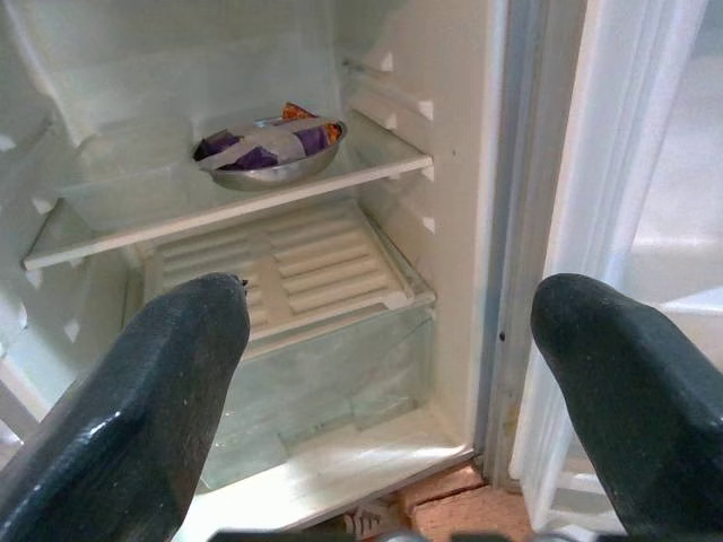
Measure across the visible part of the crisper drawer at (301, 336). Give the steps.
True span ≈ 32.7 cm
Opposite edges: (265, 219), (331, 430)
Apparent span = √((331 − 265)² + (430 − 219)²) = 221 px
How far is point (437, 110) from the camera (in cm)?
43.0
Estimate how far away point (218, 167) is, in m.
0.446
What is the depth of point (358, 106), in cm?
60.7
